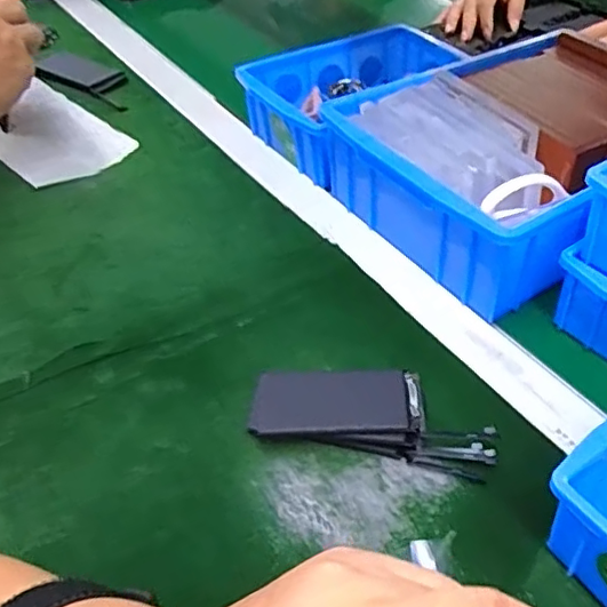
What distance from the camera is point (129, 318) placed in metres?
0.457

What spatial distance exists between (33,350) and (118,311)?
0.056 m

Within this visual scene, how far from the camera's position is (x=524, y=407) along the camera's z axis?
1.240ft

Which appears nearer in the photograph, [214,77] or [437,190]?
[437,190]

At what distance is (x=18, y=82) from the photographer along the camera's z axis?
21.97 inches

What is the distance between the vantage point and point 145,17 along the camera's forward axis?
0.973m

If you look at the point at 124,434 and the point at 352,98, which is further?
the point at 352,98

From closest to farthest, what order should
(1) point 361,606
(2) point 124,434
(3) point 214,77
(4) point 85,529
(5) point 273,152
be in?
(1) point 361,606 < (4) point 85,529 < (2) point 124,434 < (5) point 273,152 < (3) point 214,77

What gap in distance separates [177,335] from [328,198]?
0.193 meters

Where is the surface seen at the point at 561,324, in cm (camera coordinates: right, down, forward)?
(17.6, 1.4, 42.1)

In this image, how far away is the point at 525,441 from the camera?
0.358 metres

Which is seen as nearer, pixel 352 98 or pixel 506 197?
pixel 506 197

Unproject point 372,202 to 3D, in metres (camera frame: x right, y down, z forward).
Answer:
(0.055, -0.078, 0.508)

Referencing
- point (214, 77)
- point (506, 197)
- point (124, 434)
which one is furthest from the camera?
point (214, 77)

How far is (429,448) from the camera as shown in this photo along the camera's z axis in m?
0.353

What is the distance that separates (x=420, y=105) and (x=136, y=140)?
0.934 ft

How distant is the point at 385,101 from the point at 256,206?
0.138m

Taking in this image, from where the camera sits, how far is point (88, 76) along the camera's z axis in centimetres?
73.3

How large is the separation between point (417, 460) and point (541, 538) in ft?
0.253

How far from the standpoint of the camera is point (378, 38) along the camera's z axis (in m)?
0.654

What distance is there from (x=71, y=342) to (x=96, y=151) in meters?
0.249

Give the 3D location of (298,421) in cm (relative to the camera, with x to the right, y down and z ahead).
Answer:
(-0.1, 6.6, 36.5)

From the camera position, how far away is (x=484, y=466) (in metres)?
0.344
